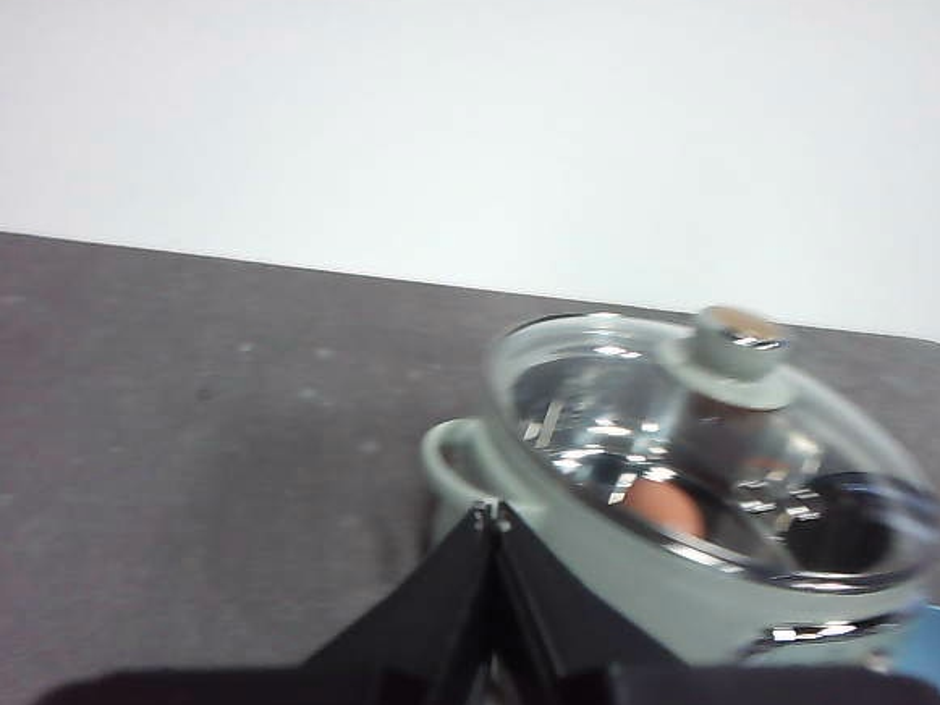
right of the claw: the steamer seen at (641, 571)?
Yes.
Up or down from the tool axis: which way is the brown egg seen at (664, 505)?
Down.
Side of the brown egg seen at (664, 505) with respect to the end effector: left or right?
Right.
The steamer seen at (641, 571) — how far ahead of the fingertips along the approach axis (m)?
0.129 m.
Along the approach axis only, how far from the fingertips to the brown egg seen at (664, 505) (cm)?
23.4 cm.
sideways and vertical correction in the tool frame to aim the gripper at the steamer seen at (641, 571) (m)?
Right by 0.059 m, down by 0.101 m.
